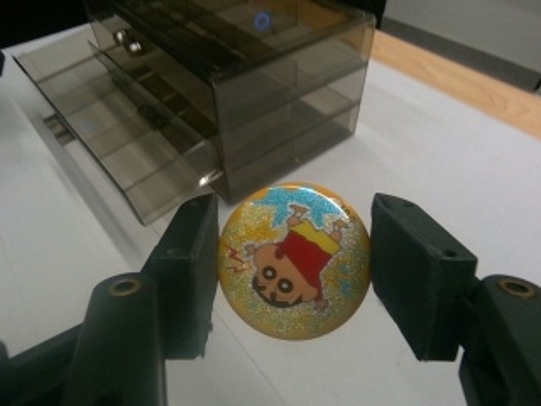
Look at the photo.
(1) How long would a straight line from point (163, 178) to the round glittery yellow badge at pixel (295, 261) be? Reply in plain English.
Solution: ~0.147m
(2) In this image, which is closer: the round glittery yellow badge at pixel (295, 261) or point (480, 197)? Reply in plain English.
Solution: The round glittery yellow badge at pixel (295, 261).
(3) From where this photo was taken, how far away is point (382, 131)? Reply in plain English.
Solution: Depth: 0.325m.
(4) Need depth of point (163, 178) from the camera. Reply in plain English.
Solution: It's 0.214m away.
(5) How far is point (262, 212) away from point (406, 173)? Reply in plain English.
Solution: That's roughly 0.231m.
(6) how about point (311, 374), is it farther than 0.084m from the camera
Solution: yes
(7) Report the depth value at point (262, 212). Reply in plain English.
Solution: Roughly 0.088m from the viewpoint.
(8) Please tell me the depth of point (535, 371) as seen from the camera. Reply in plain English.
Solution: Roughly 0.048m from the viewpoint.
